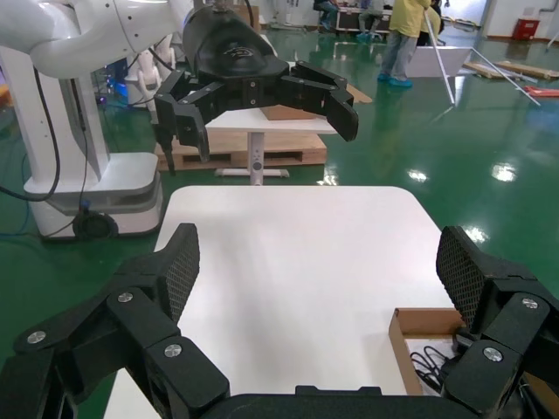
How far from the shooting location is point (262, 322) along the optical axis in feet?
1.890

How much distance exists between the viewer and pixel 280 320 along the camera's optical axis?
580 mm

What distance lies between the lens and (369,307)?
598mm

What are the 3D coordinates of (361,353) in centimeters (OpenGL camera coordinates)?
(11.5, -20.3, -52.7)

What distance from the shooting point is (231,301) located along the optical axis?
2.014ft

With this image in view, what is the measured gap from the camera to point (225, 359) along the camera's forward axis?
523mm

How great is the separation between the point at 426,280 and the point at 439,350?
144 millimetres

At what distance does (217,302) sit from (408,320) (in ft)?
0.963

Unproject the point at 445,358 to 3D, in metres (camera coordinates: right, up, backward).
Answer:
(0.234, -0.211, -0.523)

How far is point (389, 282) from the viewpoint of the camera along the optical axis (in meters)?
0.646

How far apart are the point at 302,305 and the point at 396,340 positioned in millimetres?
153

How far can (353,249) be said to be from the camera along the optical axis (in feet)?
2.376

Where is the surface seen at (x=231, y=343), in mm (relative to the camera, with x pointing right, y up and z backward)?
(-68, -192, -546)

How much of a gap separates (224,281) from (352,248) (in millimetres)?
249

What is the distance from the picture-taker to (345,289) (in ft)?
2.080

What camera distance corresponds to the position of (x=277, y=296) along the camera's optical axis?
2.042 ft
